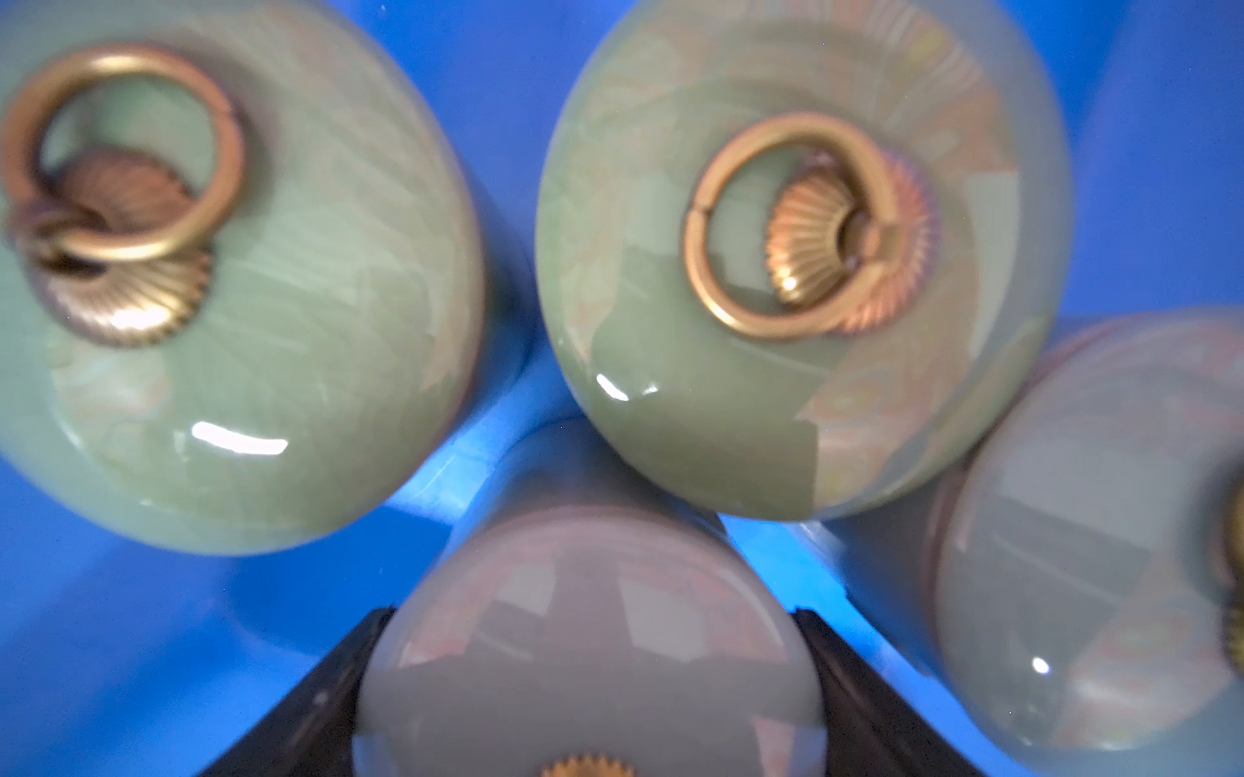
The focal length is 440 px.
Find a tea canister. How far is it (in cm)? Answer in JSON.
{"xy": [805, 228], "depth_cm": 5.3}
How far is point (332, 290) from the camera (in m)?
0.060
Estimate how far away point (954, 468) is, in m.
0.069
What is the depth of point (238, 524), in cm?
6.5
